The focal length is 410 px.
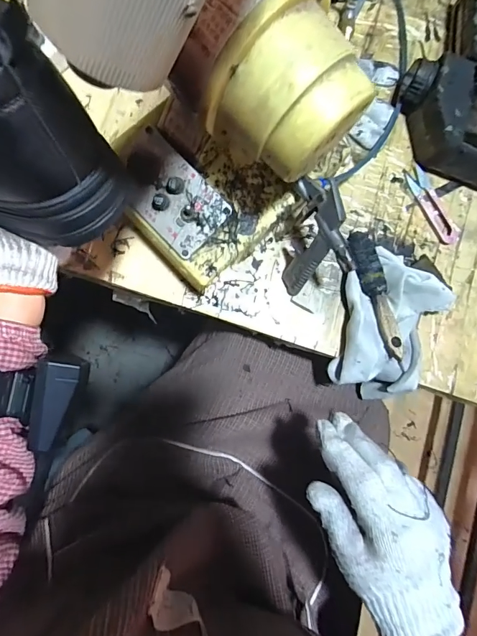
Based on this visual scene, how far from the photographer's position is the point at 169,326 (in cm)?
89.6

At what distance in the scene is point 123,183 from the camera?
0.284 metres

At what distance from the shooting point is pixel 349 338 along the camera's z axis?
44.0 cm

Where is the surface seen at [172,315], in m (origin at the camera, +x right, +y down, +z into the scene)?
(-0.145, -0.006, 0.892)

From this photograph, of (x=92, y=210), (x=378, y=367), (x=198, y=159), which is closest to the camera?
(x=92, y=210)

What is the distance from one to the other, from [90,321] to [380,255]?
0.675 meters

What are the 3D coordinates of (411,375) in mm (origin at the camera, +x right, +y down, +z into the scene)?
(192, 64, 452)

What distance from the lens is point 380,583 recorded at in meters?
0.286

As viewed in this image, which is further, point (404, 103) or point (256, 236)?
point (404, 103)

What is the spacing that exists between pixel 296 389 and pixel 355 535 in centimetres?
21.5

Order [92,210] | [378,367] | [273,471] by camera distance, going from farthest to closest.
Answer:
1. [273,471]
2. [378,367]
3. [92,210]

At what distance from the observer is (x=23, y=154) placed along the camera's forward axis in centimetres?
23.1

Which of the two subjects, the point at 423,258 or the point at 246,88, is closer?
the point at 246,88

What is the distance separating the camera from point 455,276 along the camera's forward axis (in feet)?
1.590

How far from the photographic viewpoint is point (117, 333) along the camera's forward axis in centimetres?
92.2

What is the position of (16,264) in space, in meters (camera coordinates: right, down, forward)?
(-0.157, -0.038, 0.288)

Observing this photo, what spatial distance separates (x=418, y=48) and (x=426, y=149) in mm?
151

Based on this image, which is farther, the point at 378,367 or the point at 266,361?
the point at 266,361

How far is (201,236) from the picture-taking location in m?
0.382

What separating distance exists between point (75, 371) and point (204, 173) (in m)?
0.230

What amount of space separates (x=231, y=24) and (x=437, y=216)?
344mm

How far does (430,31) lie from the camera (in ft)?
1.682

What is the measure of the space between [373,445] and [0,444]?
0.920 feet
